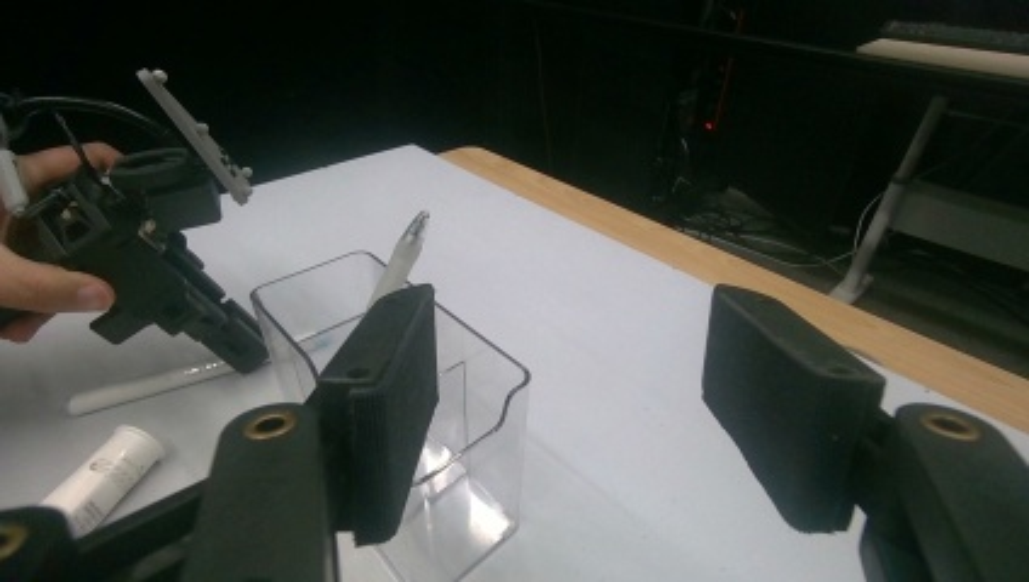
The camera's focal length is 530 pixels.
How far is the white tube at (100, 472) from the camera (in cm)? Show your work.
Physical size ≈ 2.3 cm
Endpoints: (88, 460), (122, 494)
Size in the image = sqrt((122 - 88)^2 + (494 - 460)^2) = 48 px
Distance from the camera = focal length * physical size / size in the image = 530 * 2.3 / 48 = 25.4 cm
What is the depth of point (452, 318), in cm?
22.6
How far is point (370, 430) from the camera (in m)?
0.070
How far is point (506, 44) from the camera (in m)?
1.416
